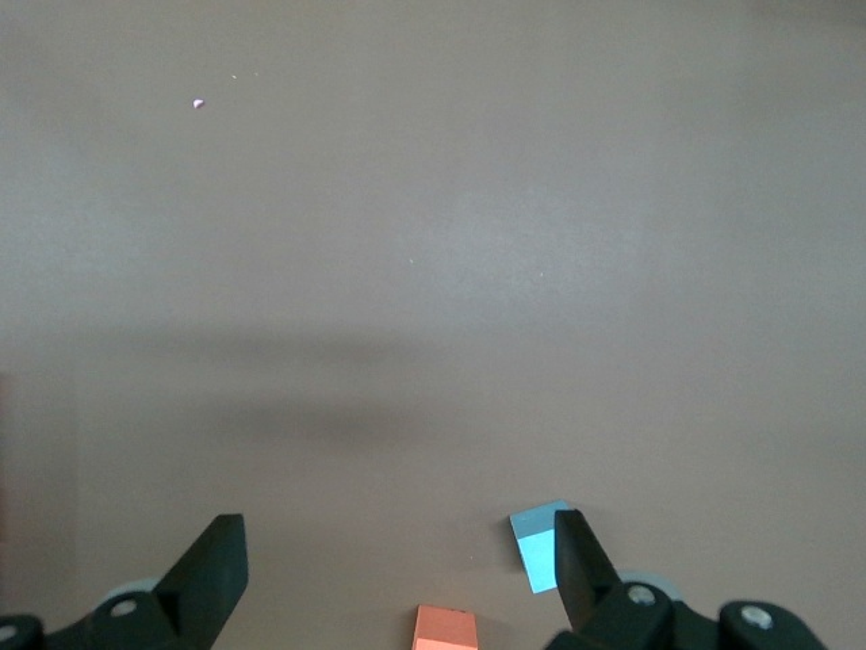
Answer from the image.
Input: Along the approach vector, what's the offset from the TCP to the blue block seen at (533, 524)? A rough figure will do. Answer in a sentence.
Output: To be level with the blue block seen at (533, 524), the gripper must still advance 35 cm.
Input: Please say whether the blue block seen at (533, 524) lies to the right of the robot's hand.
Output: yep
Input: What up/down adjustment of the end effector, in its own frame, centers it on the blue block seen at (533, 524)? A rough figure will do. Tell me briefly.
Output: Move 18 cm down.
